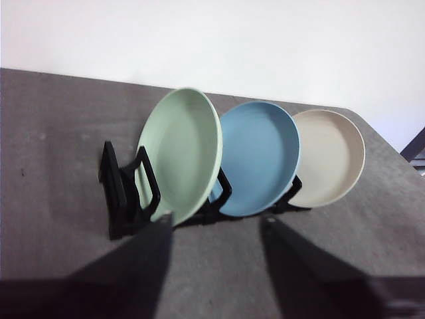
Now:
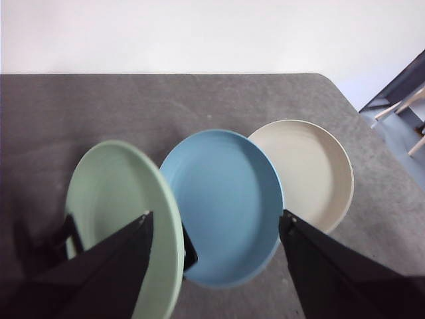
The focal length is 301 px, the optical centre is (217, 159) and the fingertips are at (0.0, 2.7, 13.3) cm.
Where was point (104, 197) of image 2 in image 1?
[167, 138]
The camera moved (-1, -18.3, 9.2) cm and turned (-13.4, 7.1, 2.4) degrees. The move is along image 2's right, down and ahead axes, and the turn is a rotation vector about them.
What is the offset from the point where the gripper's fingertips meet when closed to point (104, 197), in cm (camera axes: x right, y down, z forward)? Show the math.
Same point in image 1: (167, 138)
Lens distortion: small
Without the rotation = (167, 138) rotated by (13.4, -7.1, -2.4) degrees = (122, 66)
Disparity in y = 66 - 197 = -131 px
Pixels from centre = 66 - 159 = -93 px
Depth = (focal length * move down - pixels from centre * move ahead) / disparity = (301 * (-18.3) - (-93) * 9.2) / (-131) = (-5508.3 - (-855.6)) / (-131) = -4652.7 / (-131) = 35.5 cm
Right of the camera = (x - centre x) * depth / focal length = (104 - 217) * 35.5 / 301 = -13.3 cm
Down from the camera = (y - centre y) * depth / focal length = (197 - 159) * 35.5 / 301 = 4.5 cm
Offset = (right, down, depth) - fingertips = (-13.3, 4.5, 35.5) - (0.0, 2.7, 13.3) = (-13.3, 1.8, 22.2) cm
If I closed now, would that point be between the fingertips? no
